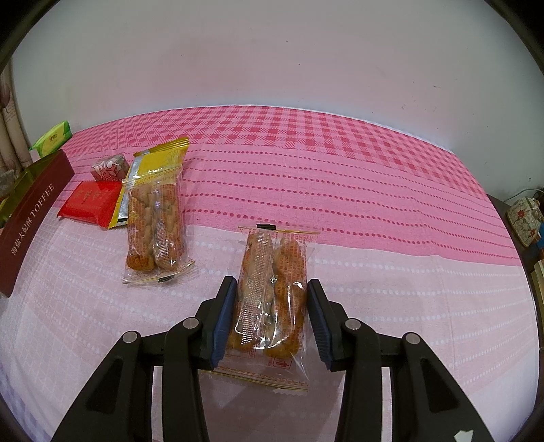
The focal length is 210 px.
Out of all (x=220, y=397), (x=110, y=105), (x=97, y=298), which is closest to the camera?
(x=220, y=397)

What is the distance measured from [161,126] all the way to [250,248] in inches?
12.24

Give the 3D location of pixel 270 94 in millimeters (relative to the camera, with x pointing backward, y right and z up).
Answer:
(-324, 0, 248)

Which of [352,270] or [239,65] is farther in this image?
[239,65]

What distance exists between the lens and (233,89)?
322mm

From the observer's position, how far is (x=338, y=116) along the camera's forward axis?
0.33m

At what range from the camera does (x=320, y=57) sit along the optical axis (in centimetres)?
25.8

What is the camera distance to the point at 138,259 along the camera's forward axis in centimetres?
11.9

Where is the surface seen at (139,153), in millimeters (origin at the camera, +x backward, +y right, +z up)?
(-186, -143, 83)

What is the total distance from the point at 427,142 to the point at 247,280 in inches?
17.56

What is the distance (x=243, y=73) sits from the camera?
0.30 meters

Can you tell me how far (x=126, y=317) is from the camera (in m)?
0.10

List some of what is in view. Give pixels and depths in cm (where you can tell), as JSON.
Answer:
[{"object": "small pink-patterned sweet", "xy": [109, 168], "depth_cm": 16.9}, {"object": "red packet", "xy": [90, 202]}, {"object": "yellow packet", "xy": [160, 160], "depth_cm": 17.1}]

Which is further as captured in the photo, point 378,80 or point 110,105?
point 110,105

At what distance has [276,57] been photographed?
269 millimetres

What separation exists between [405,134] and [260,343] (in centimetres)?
42.8

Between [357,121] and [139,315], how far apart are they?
407 mm

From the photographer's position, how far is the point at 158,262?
12.1 centimetres
